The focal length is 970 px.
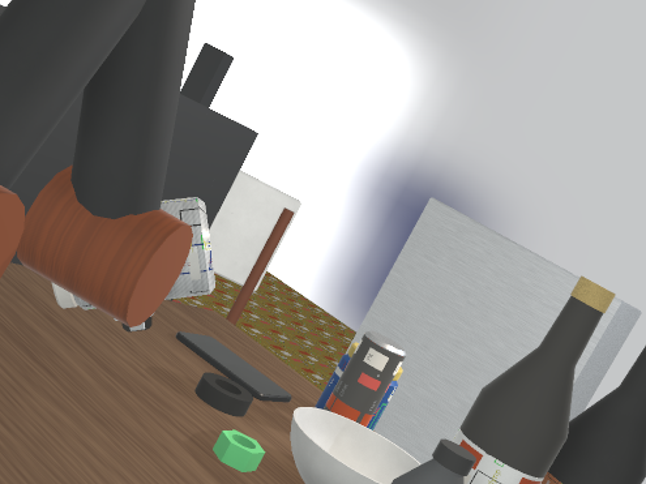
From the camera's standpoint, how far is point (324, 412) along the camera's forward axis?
989mm

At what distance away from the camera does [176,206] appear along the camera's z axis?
33.79 inches

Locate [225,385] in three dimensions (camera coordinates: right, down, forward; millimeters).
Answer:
(-106, 156, 1053)

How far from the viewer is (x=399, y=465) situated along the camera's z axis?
98.8 centimetres

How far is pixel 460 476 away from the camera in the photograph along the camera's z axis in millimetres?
695

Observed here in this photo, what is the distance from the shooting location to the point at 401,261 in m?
2.41

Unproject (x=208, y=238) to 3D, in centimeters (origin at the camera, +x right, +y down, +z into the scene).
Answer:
(-9.9, -0.3, 84.8)

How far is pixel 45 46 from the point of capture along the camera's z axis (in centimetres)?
53.3

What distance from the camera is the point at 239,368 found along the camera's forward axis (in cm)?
117.1

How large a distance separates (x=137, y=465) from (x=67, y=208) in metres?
0.26

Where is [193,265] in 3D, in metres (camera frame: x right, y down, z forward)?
(-0.111, 0.020, 0.844)

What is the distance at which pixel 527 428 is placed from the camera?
28.27 inches

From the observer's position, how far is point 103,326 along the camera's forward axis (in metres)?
1.09
